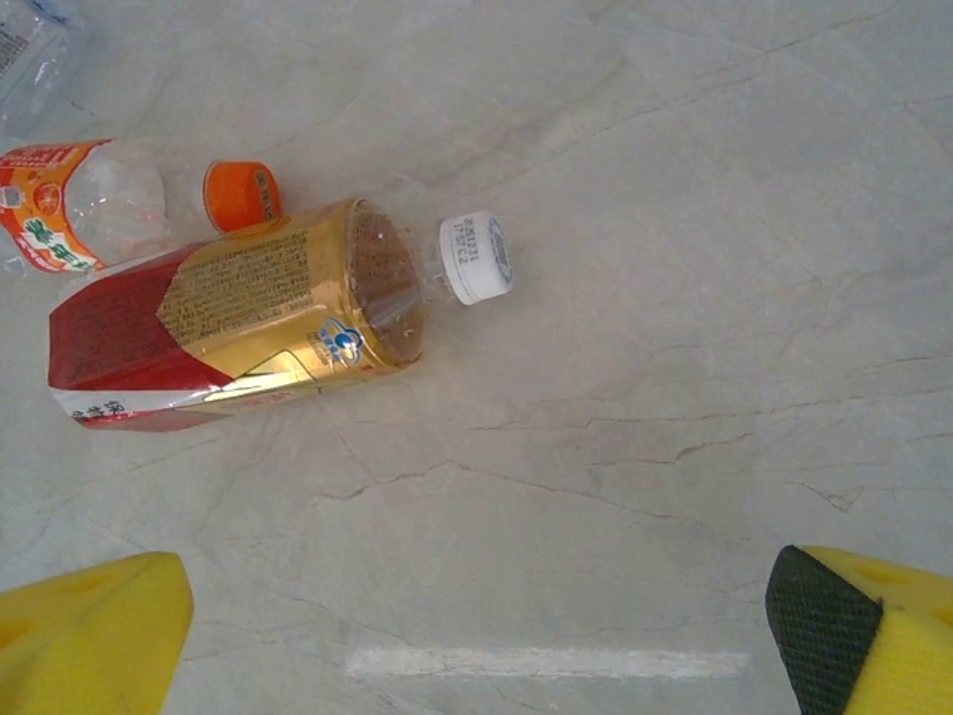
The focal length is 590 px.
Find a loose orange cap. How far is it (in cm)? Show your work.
Position in the image: (241, 195)
Edges: (204, 199), (278, 190)
Span in pixels = √((278 - 204)² + (199 - 190)²) = 75 px
True span ≈ 3.2 cm
Depth = focal length × true span / span in pixels = 590 × 3.2 / 75 = 25.2 cm
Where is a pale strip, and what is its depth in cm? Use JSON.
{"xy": [544, 662], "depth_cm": 23.4}
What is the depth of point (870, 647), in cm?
7.1
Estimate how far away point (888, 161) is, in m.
0.197
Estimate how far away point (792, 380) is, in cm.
20.6
